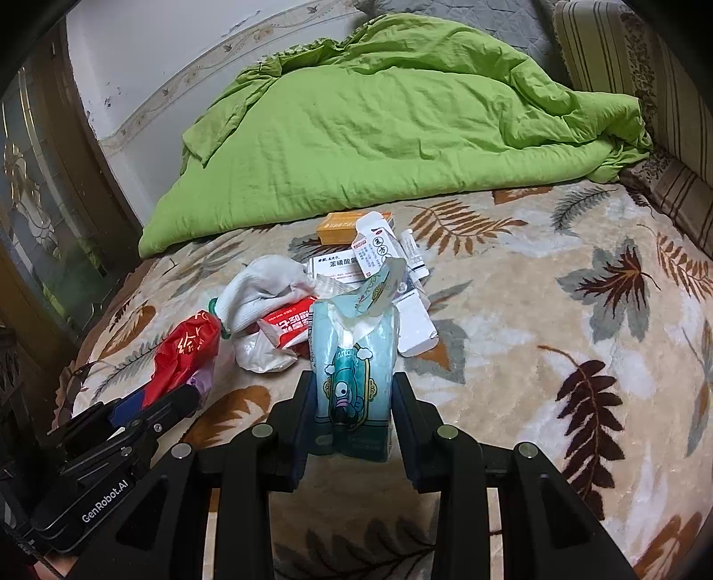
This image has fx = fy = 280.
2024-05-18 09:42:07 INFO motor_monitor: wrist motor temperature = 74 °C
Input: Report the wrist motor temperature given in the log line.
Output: 74 °C
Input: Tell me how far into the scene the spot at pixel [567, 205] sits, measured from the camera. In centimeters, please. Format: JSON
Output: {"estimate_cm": 29.6}
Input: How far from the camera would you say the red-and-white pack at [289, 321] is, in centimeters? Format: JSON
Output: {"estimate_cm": 22.7}
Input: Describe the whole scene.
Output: A black gripper reaches over a bed covered in a beige sheet with a leaf pattern. A small pile of boxes, wrappers, a white cloth item and a soft teal pack lies in the middle of the bed. Behind it are a bunched green quilt, some cushions and a white wall, with a patterned glass panel in a brown frame at the left.
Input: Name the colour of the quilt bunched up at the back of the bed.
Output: Bright lime green
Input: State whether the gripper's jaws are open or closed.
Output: The gripper's jaws are open, with one on either side of a soft pack.
